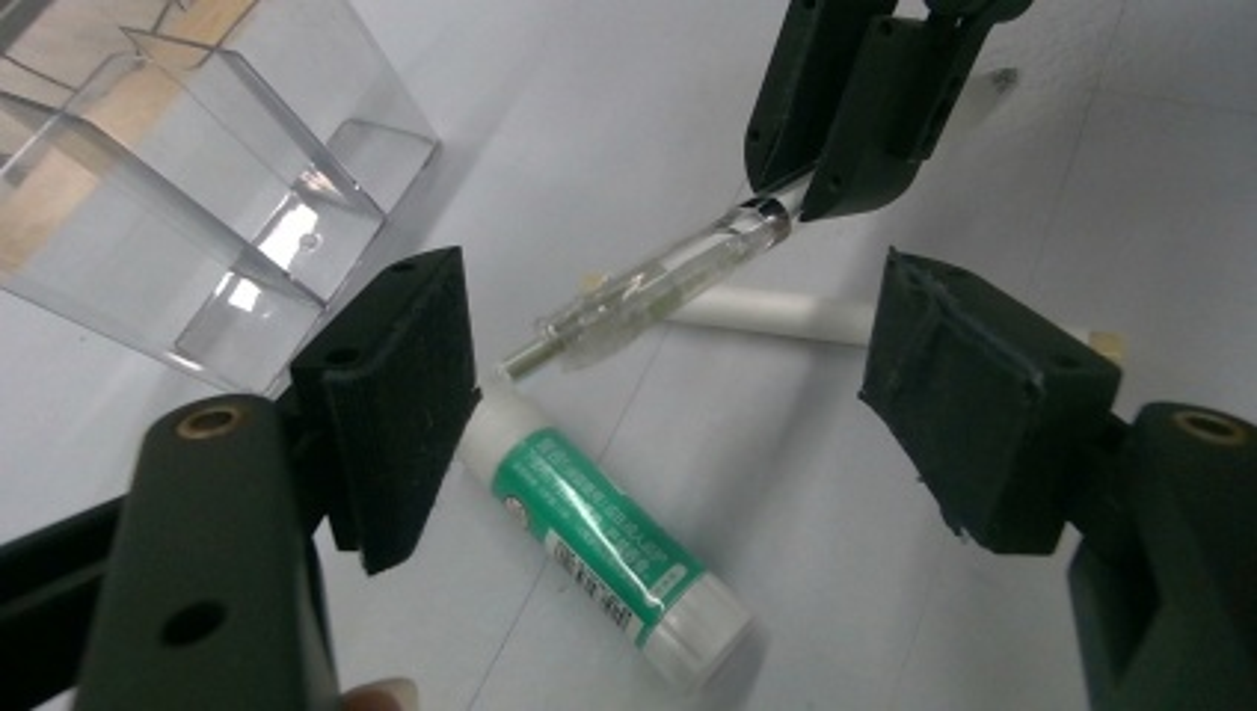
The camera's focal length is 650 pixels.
**What gripper opening do I need for the green label near (629, 567), in cm? Answer in JSON.**
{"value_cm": 2.2}

**How long is the green label near (629, 567) in actual size, in cm? Answer in JSON.**
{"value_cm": 5.5}

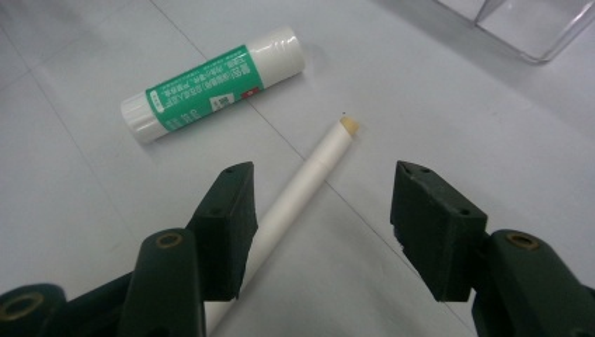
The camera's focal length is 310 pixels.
**What gripper opening do I need for the small bottle near (265, 61), in cm? Answer in JSON.**
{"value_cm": 2.3}

**How long is the small bottle near (265, 61) in actual size, in cm? Answer in JSON.**
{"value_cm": 9.5}

